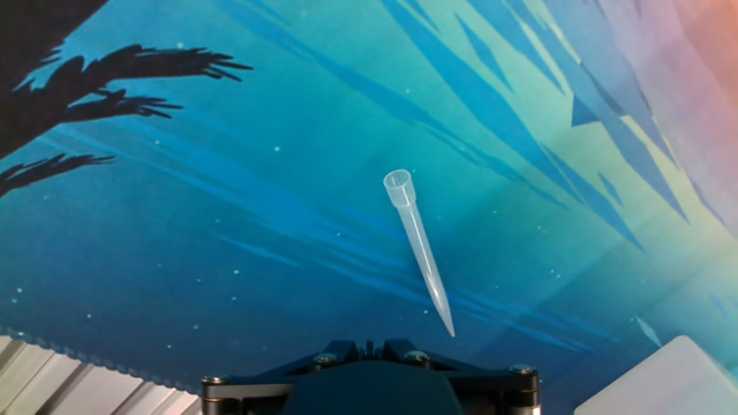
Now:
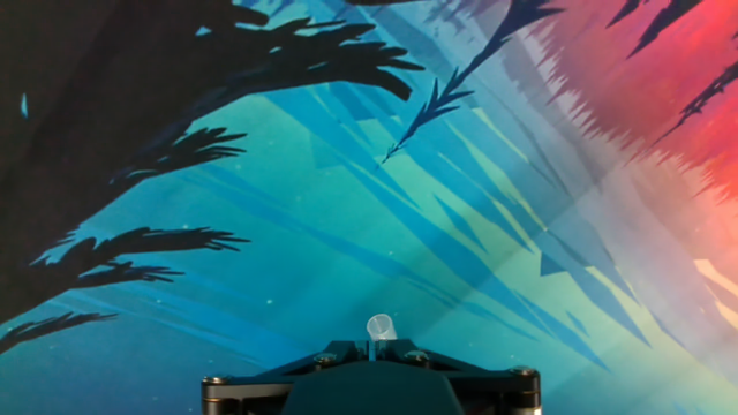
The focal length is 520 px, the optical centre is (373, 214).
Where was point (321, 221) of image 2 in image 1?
[329, 45]
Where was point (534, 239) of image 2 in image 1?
[566, 75]
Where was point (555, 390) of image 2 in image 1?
[583, 272]
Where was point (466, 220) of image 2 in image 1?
[490, 49]
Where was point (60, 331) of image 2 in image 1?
[53, 177]
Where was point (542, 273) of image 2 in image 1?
[573, 123]
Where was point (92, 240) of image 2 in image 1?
[80, 60]
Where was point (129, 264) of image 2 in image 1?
[122, 93]
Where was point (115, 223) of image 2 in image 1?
[103, 38]
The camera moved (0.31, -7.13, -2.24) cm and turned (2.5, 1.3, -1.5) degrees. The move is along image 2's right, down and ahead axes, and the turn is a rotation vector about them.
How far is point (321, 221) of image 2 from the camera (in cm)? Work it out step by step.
Match in image 1: (329, 45)
Lens distortion: small
Corrected for the turn = (329, 45) rotated by (-2.5, -1.3, 1.5) degrees = (322, 68)
Disparity in y = 68 − 221 = -153 px
Pixels from centre = 68 − 214 = -146 px
Depth = (focal length × move down − pixels from centre × move ahead) ÷ disparity = (520 × (-7.13) − (-146) × (-2.24)) ÷ (-153) = (-3707.6 − 327.04) ÷ (-153) = -4034.64 ÷ (-153) = 26.4 cm
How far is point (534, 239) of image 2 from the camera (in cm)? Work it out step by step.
Match in image 1: (566, 75)
Lens distortion: small
Corrected for the turn = (566, 75) rotated by (-2.5, -1.3, 1.5) degrees = (554, 105)
Disparity in y = 105 − 239 = -134 px
Pixels from centre = 105 − 214 = -109 px
Depth = (focal length × move down − pixels from centre × move ahead) ÷ disparity = (520 × (-7.13) − (-109) × (-2.24)) ÷ (-134) = (-3707.6 − 244.16) ÷ (-134) = -3951.76 ÷ (-134) = 29.5 cm
